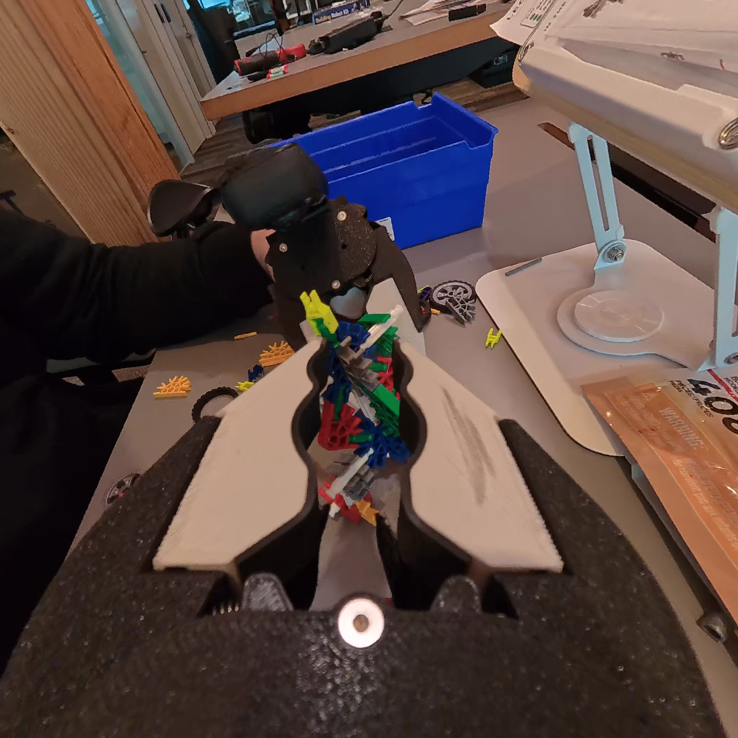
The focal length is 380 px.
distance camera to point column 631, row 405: 9.8 inches
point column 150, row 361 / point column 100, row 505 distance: 11.5 inches
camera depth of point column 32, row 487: 10.8 inches
